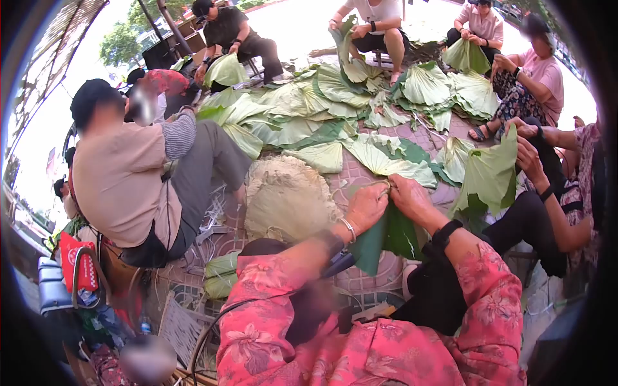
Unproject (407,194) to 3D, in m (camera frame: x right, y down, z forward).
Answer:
(0.202, 0.018, 0.352)

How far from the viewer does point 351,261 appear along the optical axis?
358 mm

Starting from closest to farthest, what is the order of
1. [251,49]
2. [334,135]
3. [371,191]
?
1. [371,191]
2. [334,135]
3. [251,49]

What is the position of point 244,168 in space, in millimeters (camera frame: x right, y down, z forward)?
(-256, -74, 821)

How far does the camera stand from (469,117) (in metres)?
0.779

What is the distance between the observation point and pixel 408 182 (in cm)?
35.7

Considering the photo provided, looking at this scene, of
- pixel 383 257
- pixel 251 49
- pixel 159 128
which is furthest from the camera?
pixel 251 49

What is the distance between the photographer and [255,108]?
0.916 m

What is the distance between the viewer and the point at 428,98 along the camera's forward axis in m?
0.901

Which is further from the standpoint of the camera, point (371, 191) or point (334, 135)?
point (334, 135)

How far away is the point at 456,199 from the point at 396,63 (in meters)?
0.959

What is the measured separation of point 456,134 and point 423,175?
37.9cm

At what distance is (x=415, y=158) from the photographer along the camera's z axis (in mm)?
829

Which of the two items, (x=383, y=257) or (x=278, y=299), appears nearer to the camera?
(x=278, y=299)

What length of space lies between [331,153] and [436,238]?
2.321 feet

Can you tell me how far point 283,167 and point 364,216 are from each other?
1.918 feet

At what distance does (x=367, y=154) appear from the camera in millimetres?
920

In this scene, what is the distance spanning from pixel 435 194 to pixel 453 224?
54.4 centimetres

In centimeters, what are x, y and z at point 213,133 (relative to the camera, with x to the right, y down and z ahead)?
(-32.0, -18.2, 63.2)

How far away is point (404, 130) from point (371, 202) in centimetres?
78.8

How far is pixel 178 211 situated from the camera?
0.527 metres

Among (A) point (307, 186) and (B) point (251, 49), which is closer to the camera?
(A) point (307, 186)

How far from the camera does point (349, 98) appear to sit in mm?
994
